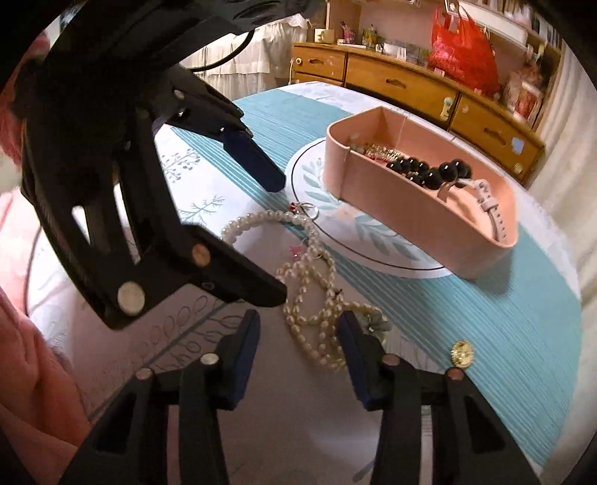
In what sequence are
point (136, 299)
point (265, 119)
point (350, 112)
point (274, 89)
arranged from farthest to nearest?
point (274, 89)
point (350, 112)
point (265, 119)
point (136, 299)

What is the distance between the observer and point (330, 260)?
0.489ft

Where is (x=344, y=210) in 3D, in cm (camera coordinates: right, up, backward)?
(3.6, 3.8, -17.9)

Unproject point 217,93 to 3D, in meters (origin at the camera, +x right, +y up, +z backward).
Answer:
(-0.057, 0.114, -0.122)

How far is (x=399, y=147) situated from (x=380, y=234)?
0.471ft

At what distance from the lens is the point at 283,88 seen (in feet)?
1.241

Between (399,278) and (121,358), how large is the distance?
7.85 inches

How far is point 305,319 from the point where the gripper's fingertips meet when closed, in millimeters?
3

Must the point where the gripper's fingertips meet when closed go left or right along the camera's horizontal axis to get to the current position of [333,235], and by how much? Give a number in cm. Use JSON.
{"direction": "right", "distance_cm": 2.3}

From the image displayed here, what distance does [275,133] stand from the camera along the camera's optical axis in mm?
251

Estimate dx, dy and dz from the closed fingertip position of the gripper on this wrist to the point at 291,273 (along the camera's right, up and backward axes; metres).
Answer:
(-0.006, 0.026, -0.015)

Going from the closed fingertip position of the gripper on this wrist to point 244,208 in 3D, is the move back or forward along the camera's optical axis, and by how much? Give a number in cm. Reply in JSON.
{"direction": "forward", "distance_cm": 4.9}

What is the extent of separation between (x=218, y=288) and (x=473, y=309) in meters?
0.169

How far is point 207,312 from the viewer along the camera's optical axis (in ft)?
0.428

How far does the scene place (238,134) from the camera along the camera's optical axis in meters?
0.129

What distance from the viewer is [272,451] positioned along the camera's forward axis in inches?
3.43

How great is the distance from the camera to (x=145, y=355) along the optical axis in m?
0.112

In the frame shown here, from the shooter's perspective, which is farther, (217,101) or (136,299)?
(217,101)

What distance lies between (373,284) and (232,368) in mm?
105

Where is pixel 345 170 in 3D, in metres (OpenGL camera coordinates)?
(0.035, 0.065, -0.160)

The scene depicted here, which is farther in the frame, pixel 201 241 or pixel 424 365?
pixel 424 365

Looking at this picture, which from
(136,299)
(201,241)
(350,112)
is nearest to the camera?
(136,299)

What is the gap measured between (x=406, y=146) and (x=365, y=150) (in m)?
0.062

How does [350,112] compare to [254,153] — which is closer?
[254,153]

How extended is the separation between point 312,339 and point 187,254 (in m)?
0.086

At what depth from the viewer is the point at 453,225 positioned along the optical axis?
0.407 ft

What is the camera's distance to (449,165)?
0.130 metres
